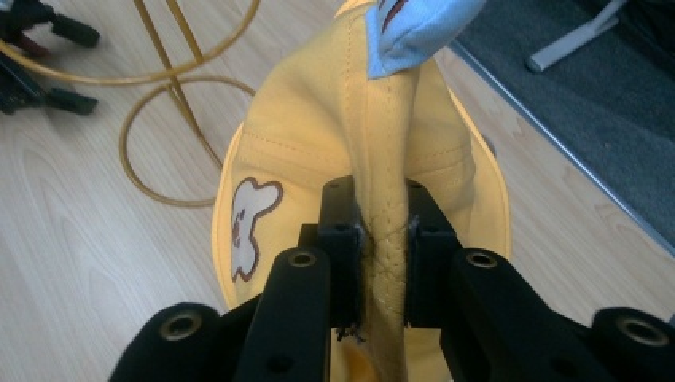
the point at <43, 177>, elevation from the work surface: 0.000 meters
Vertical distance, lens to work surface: 0.332 meters
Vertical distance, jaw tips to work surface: 0.227 meters
